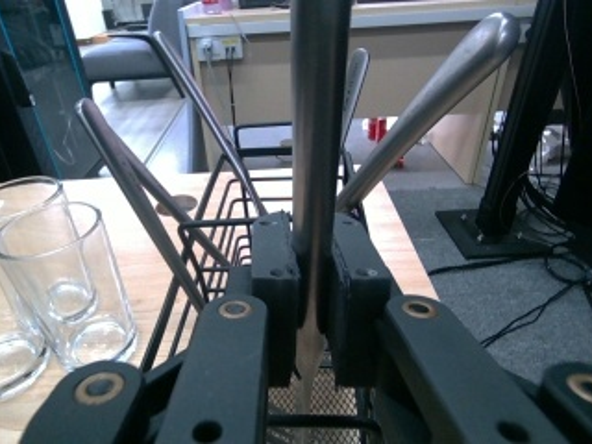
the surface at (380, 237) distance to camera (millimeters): 402
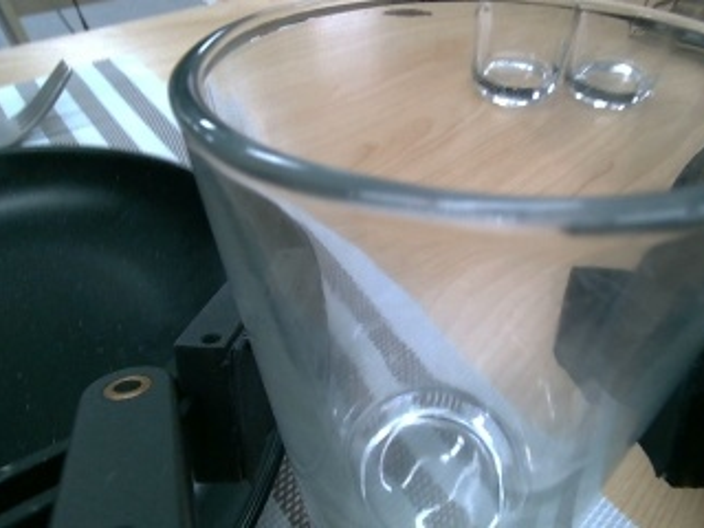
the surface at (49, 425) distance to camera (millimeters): 145
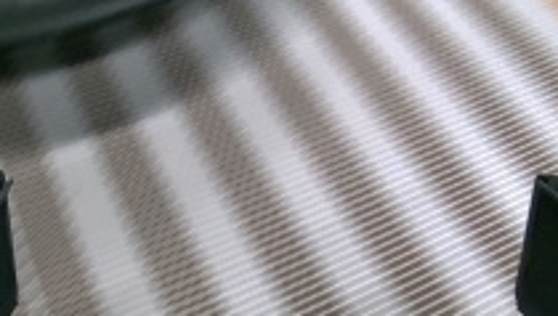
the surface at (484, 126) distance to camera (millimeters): 152
